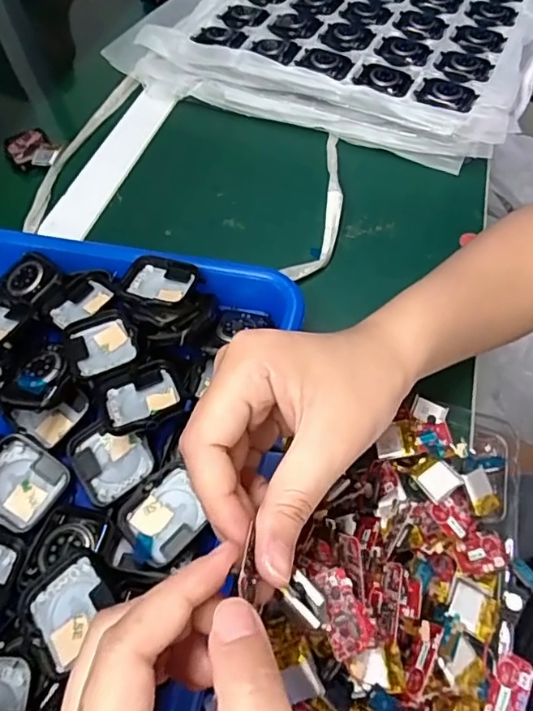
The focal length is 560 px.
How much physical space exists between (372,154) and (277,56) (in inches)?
4.81

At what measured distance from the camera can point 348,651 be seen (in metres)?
0.23

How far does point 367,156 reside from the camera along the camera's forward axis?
0.44 metres

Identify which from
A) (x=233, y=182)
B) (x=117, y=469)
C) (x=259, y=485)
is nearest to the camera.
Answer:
(x=259, y=485)

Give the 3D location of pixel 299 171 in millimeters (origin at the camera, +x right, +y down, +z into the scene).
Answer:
(31, -163, 458)

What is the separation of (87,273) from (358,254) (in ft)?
0.61

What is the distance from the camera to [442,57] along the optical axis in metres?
0.43

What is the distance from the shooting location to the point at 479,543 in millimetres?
278

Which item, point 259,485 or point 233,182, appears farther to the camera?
point 233,182

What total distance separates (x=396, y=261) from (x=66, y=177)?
285 mm

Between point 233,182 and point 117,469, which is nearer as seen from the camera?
point 117,469

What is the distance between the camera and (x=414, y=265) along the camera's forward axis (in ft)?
1.27

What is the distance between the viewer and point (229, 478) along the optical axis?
0.693 feet

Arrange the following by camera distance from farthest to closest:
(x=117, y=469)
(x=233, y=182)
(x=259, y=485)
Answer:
(x=233, y=182) > (x=117, y=469) > (x=259, y=485)

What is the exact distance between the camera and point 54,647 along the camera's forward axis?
0.26 m

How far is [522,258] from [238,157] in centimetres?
25.9

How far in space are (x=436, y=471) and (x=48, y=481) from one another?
7.80 inches

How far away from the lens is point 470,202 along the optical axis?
40.4 centimetres

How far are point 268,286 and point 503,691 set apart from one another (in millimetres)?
224

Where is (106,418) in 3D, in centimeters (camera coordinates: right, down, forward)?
(-8.0, 2.7, 30.1)

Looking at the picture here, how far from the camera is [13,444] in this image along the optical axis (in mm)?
308

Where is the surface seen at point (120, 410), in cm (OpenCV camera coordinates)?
(-7.5, 2.4, 30.9)
